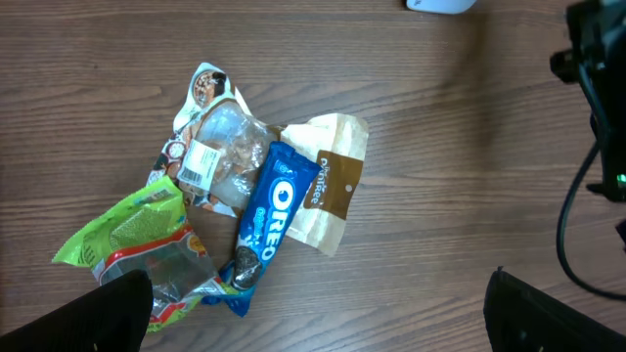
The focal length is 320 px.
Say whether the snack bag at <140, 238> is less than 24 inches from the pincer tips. Yes.
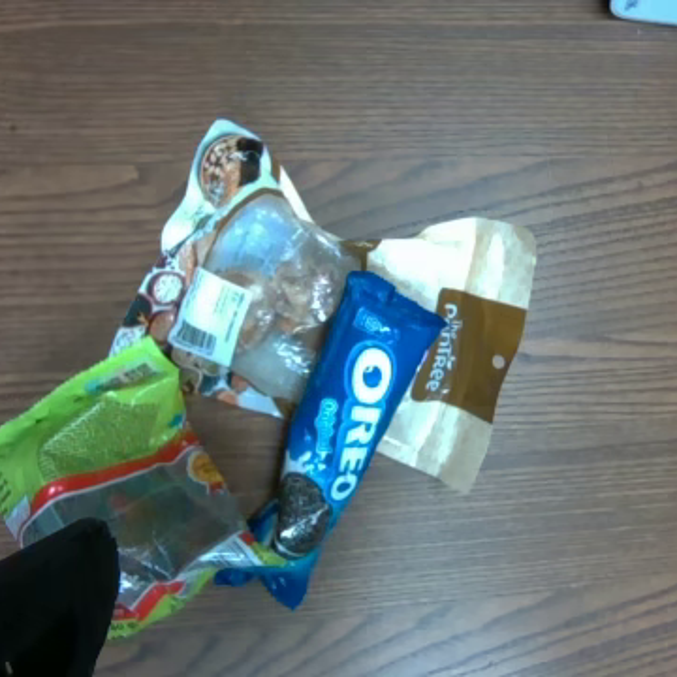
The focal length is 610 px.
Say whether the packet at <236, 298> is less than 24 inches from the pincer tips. Yes.
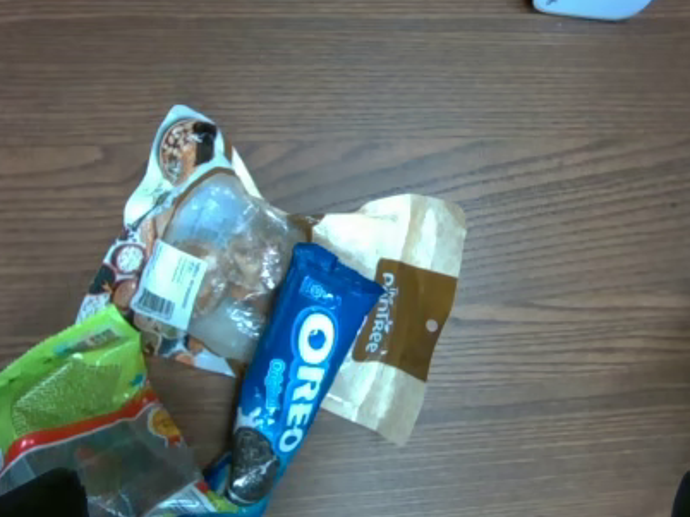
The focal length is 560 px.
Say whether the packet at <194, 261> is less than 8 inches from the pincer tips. No.
